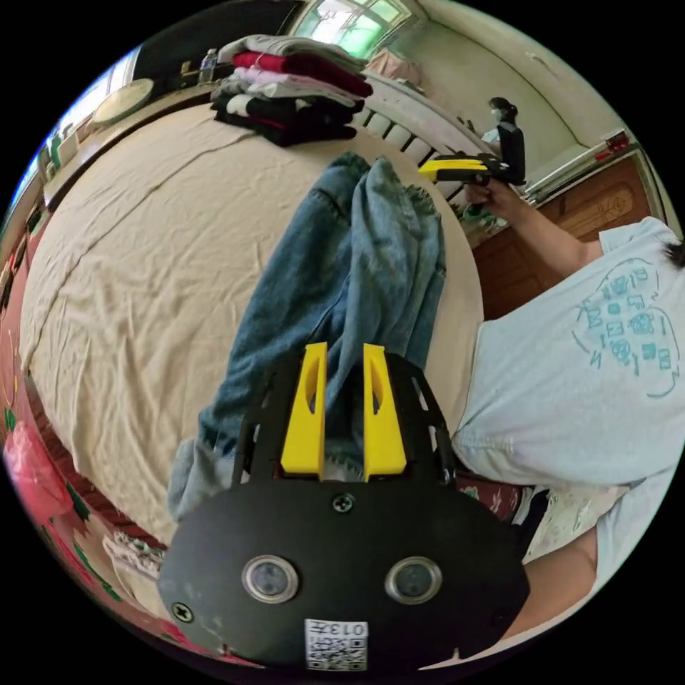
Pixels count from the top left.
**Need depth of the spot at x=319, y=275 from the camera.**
0.311 m

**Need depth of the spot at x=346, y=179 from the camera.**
0.372 m

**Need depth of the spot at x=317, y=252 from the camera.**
0.313 m

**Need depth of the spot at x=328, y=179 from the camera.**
0.337 m

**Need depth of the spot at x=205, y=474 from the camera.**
0.181 m

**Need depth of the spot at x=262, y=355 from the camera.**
0.245 m

